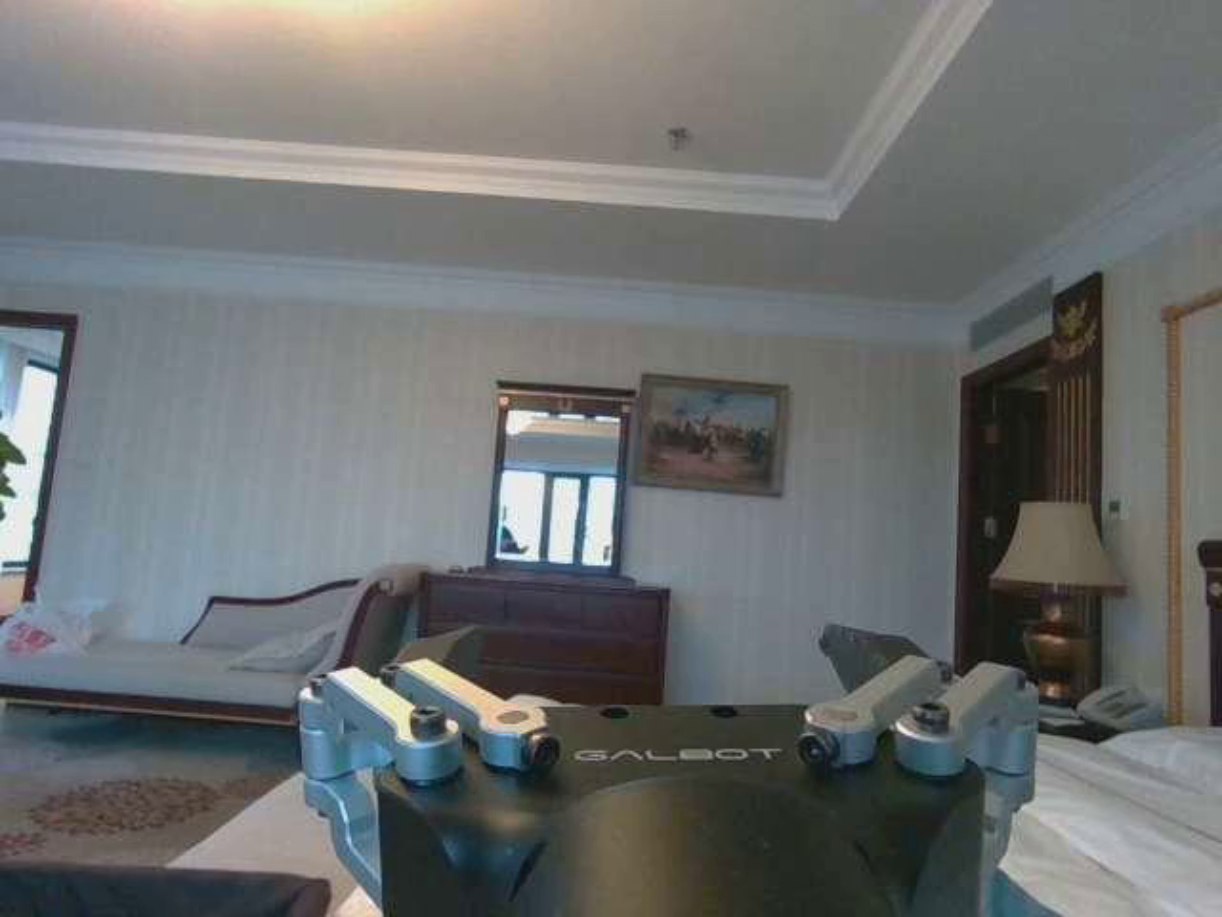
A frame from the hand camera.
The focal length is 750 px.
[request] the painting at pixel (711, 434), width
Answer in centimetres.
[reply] Roughly 80.7 centimetres.
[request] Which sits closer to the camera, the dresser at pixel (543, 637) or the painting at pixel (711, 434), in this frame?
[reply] The dresser.
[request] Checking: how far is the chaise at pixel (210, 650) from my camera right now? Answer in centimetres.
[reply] Roughly 362.6 centimetres.
